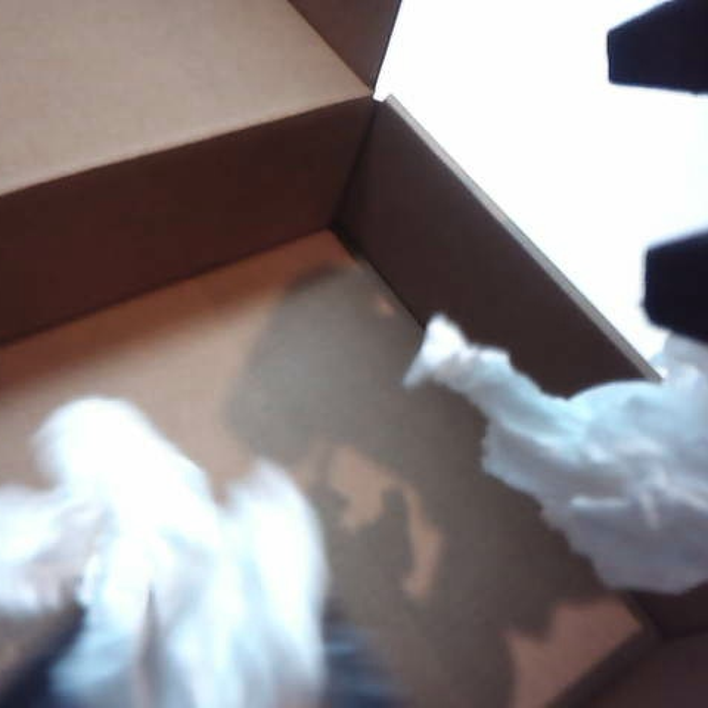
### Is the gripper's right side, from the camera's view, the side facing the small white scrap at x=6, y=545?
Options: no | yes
no

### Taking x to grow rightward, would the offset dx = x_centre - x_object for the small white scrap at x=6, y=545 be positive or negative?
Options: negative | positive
positive

